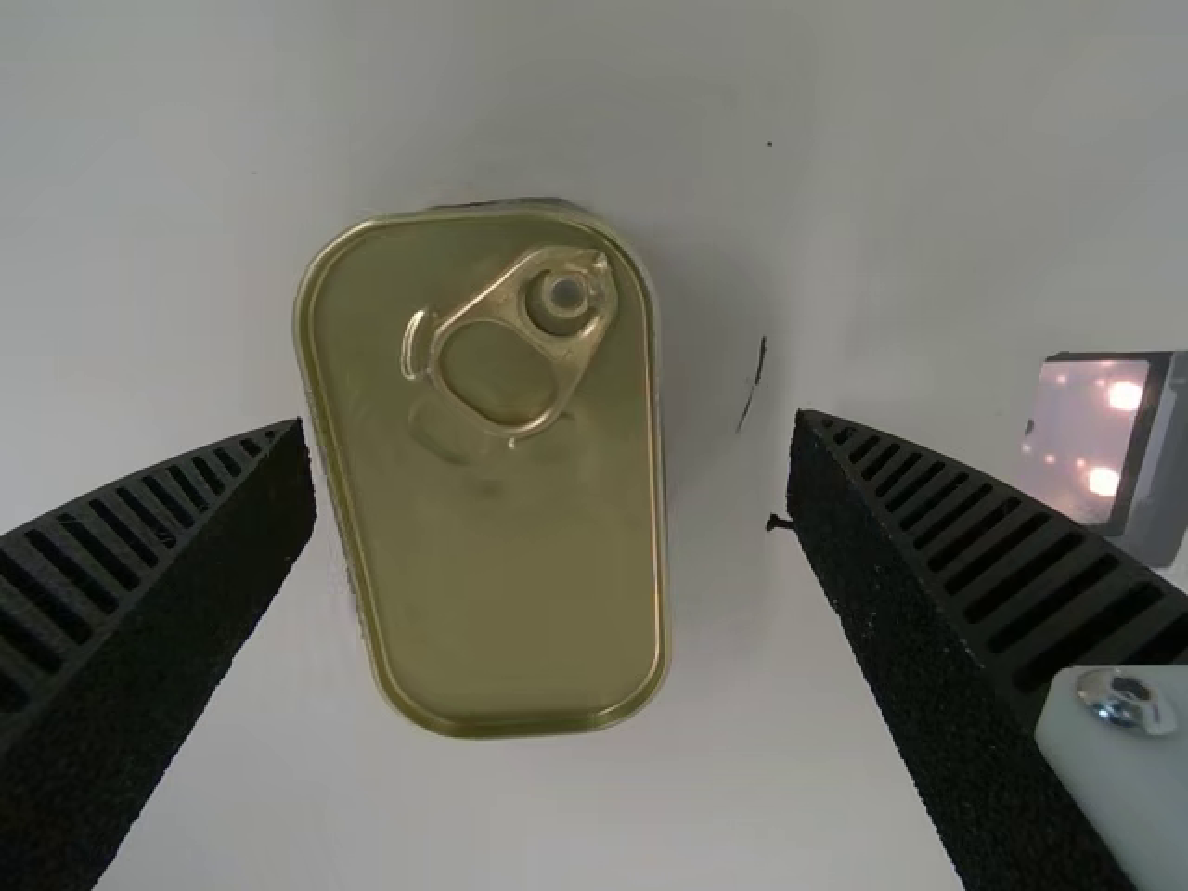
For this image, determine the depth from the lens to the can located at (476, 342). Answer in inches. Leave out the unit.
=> 4.6
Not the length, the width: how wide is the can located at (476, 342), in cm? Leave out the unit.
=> 5.7
